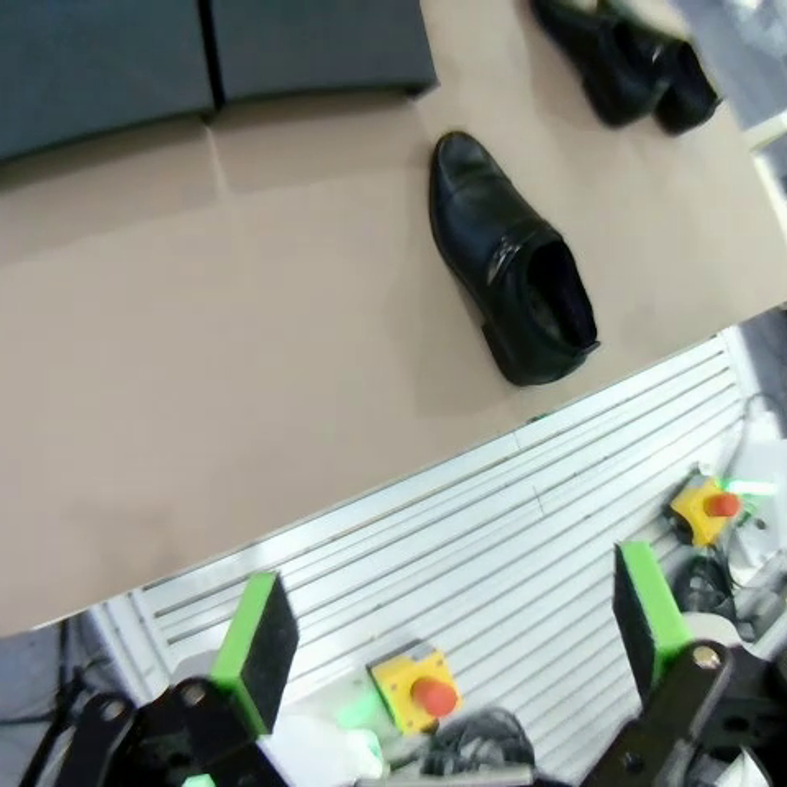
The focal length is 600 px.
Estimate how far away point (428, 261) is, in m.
0.56
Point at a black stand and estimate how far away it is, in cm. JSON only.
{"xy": [71, 684], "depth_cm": 101.6}
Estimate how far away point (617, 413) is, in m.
0.82
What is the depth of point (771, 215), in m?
0.89
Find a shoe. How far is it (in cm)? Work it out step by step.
Location: (512, 261)
Endpoints: (459, 279), (554, 230)
Size in pixels = √((554 − 459)² + (279 − 230)²) = 107 px
Physical size ≈ 9.9 cm
Distance from the camera = focal length × physical size ÷ size in pixels = 600 × 9.9 ÷ 107 = 55.5 cm
